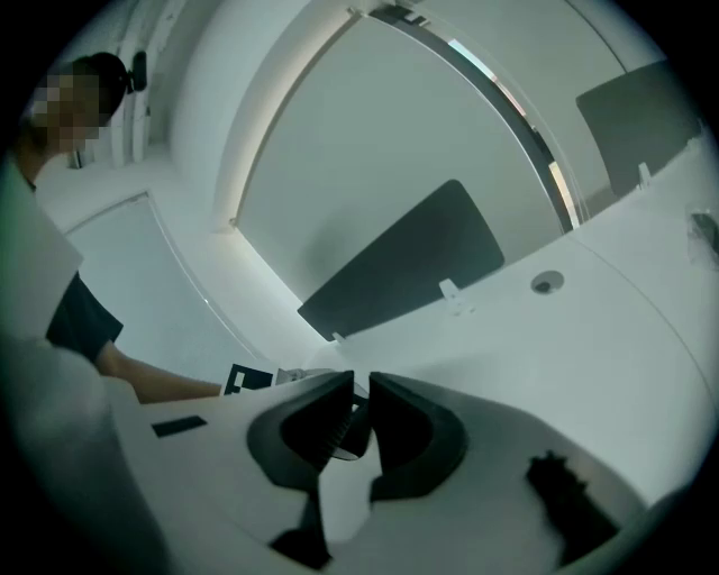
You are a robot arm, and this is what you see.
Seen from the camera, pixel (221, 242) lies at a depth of 35.6 inches.
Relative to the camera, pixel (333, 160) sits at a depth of 21.2 inches.
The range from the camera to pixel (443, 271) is 16.4 inches.
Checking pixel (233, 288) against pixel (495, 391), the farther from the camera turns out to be pixel (233, 288).
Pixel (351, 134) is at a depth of 18.3 inches.
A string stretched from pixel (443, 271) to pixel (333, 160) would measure 21.6 inches.
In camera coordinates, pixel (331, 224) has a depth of 27.0 inches.
